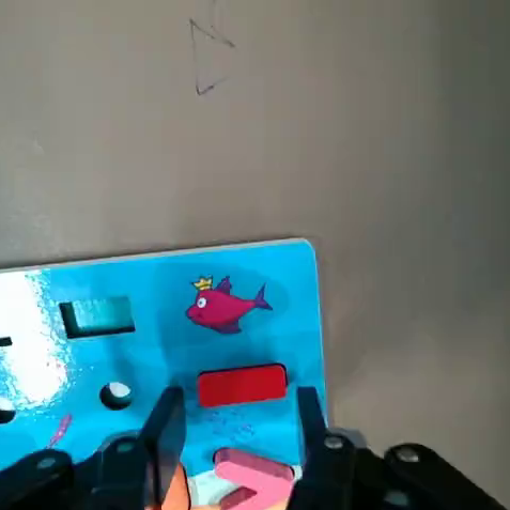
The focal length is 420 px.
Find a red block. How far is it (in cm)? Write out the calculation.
Position in the image: (265, 382)
Endpoints: (197, 390), (286, 380)
Apparent size = √((286 - 197)² + (390 - 380)²) = 90 px
Actual size ≈ 3.4 cm
Distance = focal length × actual size / apparent size = 420 × 3.4 / 90 = 15.9 cm
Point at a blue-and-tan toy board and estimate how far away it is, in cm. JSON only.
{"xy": [67, 330], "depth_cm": 15.3}
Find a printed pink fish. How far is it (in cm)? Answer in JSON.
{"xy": [217, 310], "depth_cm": 15.4}
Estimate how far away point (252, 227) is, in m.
0.149
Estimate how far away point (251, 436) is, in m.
0.168
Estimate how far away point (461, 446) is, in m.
0.179
